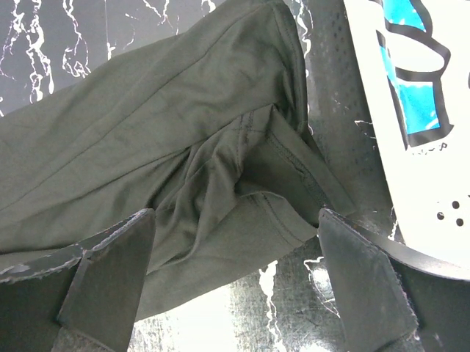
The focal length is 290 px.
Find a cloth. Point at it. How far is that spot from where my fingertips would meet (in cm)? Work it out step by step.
Where the fingertips would meet: at (234, 216), depth ≈ 14.9 cm
Cloth: at (186, 127), depth ≈ 23.8 cm
Ahead = object depth - fingertip depth = 23.8 - 14.9 = 8.9 cm
Right of the fingertips ≈ -4.0 cm
Down from the fingertips ≈ -6.2 cm
Distance = sqrt(ahead^2 + right^2 + down^2) = sqrt(8.9^2 + (-4.0)^2 + (-6.2)^2) = 11.6 cm
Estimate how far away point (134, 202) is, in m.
0.25
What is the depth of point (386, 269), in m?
0.08
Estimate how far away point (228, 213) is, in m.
0.23
